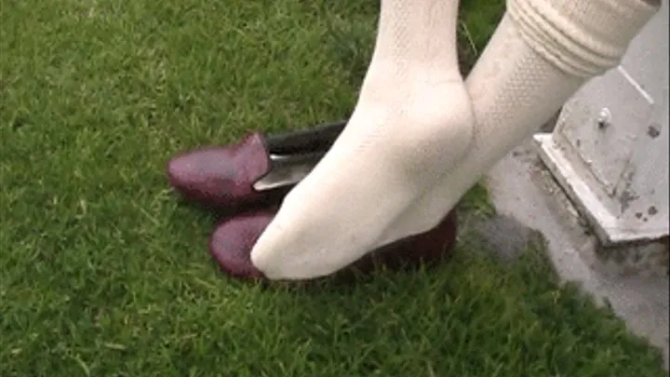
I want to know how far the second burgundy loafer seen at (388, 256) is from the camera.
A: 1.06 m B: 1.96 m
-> B
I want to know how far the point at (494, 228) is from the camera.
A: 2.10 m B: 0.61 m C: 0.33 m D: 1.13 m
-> A
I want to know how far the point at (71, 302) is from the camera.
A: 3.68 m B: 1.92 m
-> B
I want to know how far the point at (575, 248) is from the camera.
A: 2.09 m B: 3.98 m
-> A
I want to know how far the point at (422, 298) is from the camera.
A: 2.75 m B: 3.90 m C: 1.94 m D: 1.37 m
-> C
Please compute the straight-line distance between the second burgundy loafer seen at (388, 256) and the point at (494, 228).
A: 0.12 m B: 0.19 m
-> B
